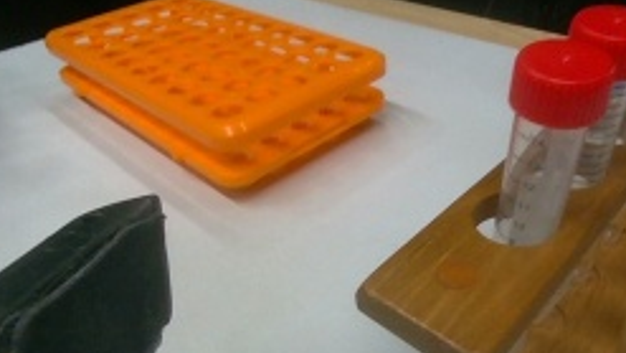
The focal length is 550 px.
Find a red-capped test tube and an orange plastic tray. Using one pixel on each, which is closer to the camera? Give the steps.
Red-capped test tube: pixel (563, 69), depth ~ 11.2 cm
Orange plastic tray: pixel (231, 85), depth ~ 31.9 cm
Depths: 11.2 < 31.9
Closer to the camera: red-capped test tube
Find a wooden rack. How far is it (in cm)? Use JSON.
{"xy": [515, 339], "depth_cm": 11.9}
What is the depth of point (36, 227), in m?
0.30
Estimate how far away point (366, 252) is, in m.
0.27
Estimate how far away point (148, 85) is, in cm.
31.8
